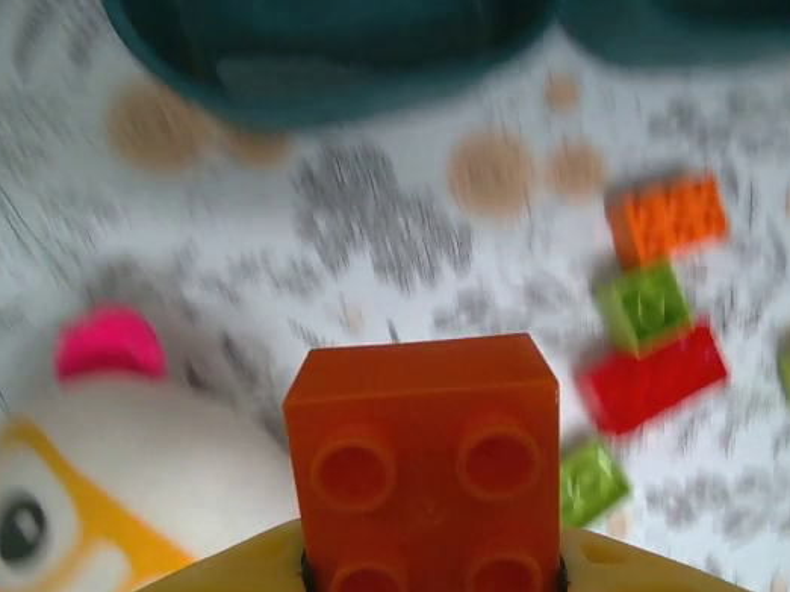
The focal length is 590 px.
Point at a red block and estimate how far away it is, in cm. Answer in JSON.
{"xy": [625, 391], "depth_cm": 26.3}
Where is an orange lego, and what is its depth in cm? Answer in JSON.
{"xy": [427, 444], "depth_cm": 6.6}
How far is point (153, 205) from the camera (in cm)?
24.9
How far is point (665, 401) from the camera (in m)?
0.266
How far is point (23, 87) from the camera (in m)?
0.240
